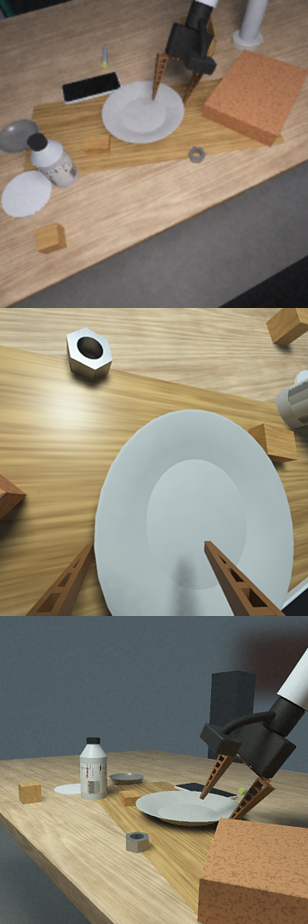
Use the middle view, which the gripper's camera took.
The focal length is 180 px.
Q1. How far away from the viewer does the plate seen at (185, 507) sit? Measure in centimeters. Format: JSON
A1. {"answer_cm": 16.1}

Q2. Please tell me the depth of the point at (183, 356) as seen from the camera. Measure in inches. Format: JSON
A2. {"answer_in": 8.0}

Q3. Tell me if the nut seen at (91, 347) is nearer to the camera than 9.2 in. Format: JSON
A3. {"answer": true}

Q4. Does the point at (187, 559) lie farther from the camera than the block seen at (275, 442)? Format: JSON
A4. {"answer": false}

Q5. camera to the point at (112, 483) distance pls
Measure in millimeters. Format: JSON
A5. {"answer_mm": 118}

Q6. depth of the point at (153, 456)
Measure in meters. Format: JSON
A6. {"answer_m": 0.147}

